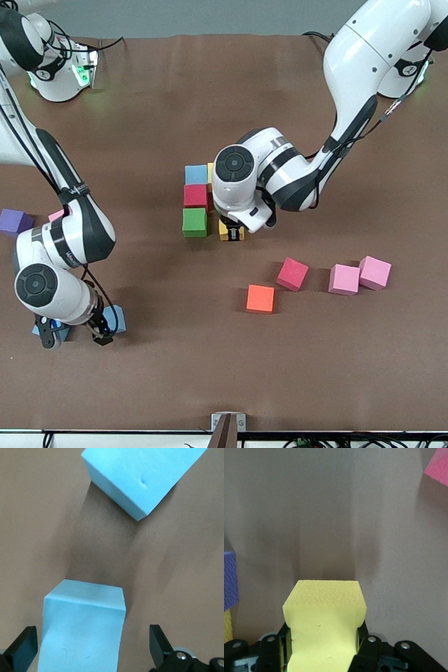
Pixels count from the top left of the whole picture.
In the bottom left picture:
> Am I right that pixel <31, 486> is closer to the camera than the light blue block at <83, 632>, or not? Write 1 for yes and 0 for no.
0
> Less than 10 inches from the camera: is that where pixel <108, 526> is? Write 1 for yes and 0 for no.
1
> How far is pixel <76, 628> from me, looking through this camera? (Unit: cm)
About 14 centimetres
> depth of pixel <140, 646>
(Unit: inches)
About 8 inches
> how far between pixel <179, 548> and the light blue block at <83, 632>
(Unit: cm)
About 12 centimetres
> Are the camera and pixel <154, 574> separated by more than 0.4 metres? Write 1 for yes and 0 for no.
0
